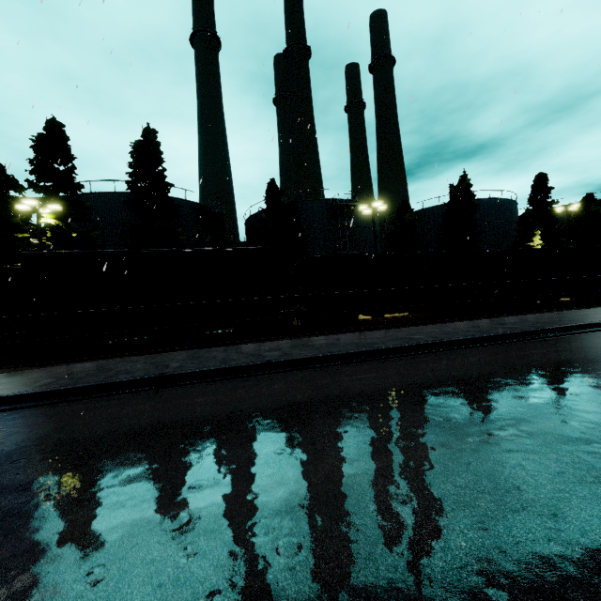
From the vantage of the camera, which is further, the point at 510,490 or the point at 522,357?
the point at 522,357

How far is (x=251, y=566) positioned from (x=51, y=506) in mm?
2424

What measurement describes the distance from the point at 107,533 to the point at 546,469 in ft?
14.1

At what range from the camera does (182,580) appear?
2.13m

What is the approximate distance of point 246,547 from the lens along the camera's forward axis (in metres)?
2.39

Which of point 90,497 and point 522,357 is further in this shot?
point 522,357

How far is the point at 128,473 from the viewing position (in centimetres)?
366

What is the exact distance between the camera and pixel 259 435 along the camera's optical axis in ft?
14.7

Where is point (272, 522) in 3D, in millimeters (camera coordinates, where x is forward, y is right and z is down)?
(2643, -244, 1953)

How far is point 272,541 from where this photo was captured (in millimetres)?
2430

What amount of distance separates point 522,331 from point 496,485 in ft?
34.4

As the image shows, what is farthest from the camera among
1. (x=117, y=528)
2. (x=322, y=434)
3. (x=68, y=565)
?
(x=322, y=434)

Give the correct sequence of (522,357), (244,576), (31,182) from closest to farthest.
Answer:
(244,576) < (522,357) < (31,182)

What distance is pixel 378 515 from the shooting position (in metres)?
2.63

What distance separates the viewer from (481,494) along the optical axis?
280cm

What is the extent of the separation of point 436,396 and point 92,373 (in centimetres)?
1002

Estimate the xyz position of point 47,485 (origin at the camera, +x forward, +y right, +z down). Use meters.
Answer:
(3.56, -3.00, 2.19)

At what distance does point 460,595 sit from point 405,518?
70cm

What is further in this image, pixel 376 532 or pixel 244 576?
pixel 376 532

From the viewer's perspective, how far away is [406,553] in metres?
2.22

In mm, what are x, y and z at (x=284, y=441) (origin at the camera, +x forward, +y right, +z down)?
(4203, -230, 1977)

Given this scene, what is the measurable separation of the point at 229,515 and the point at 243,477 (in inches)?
23.8

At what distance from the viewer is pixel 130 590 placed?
82.4 inches
